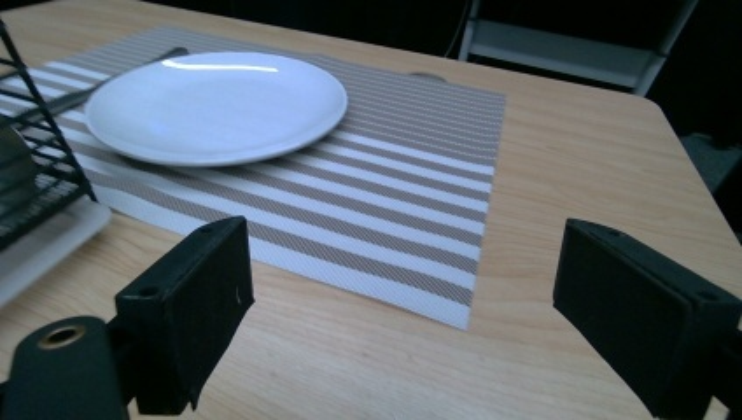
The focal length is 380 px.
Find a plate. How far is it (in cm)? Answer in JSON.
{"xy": [219, 100], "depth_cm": 33.8}
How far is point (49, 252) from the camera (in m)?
0.198
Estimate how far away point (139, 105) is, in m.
0.315
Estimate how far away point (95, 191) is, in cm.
24.2
